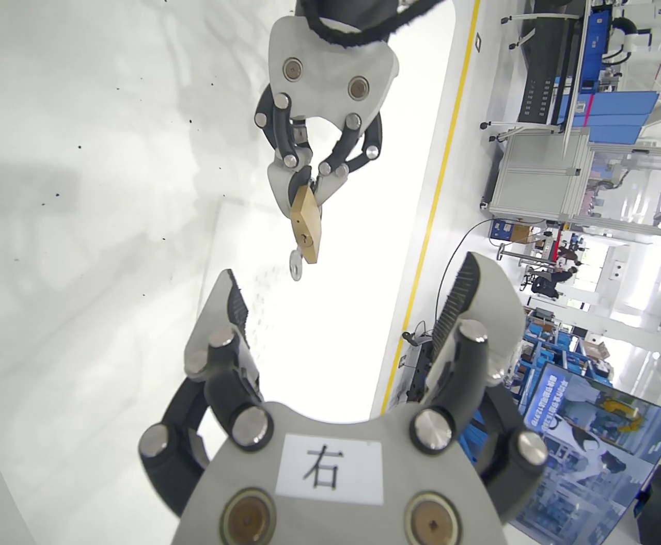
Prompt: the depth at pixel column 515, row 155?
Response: 2.60 m

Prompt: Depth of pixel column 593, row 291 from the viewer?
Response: 4.72 m

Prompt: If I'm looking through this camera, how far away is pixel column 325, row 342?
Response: 0.42 m

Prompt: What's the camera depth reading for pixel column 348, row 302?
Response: 0.44 m

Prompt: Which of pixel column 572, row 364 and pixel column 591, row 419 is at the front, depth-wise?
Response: pixel column 591, row 419

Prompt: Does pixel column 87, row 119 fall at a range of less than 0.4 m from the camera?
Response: yep

